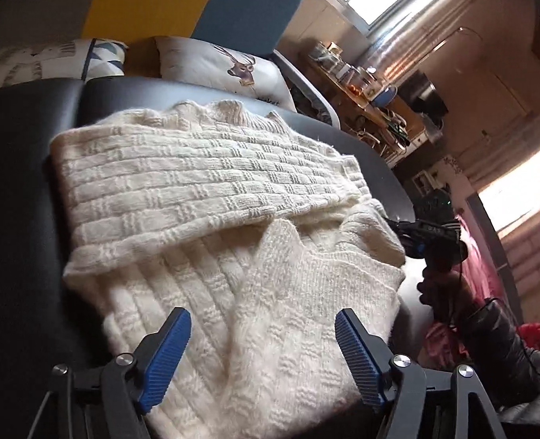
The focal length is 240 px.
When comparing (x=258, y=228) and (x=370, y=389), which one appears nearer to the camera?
(x=370, y=389)

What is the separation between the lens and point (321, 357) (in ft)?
0.512

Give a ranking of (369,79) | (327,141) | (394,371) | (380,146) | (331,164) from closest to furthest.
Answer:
(394,371), (331,164), (327,141), (369,79), (380,146)

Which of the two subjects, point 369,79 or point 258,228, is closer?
point 258,228

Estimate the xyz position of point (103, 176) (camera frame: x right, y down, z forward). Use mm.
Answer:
(-123, -35, 147)

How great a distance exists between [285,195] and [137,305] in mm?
184

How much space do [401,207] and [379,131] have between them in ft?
4.071

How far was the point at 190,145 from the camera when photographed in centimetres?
22.0

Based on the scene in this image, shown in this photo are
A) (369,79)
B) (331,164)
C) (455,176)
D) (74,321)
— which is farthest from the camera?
(455,176)

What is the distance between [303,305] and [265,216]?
0.088 m

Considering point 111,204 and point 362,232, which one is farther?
point 362,232

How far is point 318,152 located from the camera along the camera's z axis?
15.29 inches

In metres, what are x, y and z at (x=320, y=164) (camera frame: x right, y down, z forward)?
(0.079, -0.086, 0.366)

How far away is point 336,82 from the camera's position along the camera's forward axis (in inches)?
45.40

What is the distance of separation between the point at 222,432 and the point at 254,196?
0.200m

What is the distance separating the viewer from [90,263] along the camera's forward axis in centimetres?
12.0

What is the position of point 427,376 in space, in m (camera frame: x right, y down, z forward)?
(0.058, 0.055, 0.060)

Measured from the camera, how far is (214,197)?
202mm

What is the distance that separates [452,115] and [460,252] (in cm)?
292.5

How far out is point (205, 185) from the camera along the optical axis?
8.02 inches

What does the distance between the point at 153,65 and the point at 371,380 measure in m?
0.896

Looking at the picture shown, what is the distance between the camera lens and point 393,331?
0.326 meters

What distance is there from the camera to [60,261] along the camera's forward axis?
0.133 metres
